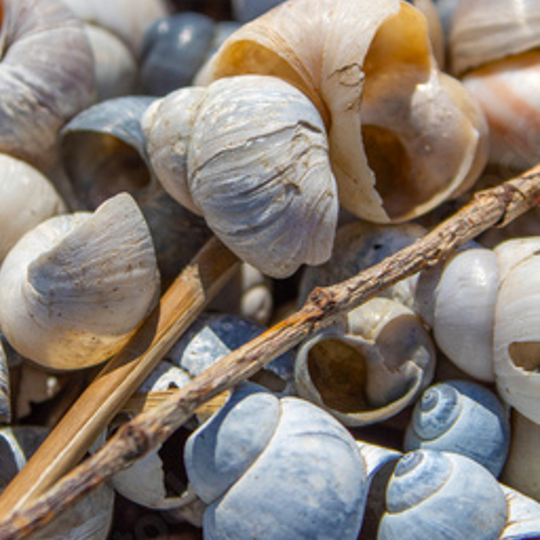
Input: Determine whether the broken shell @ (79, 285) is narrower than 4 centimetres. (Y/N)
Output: Y
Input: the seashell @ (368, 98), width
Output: I'd estimate 3.0 centimetres.
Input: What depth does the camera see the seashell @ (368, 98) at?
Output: I'd estimate 16.6 centimetres.
